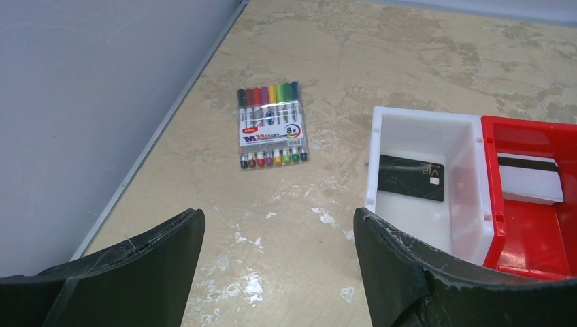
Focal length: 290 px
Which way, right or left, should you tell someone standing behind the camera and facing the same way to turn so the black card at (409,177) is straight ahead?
right
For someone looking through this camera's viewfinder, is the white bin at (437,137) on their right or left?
right
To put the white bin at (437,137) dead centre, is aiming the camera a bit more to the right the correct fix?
yes
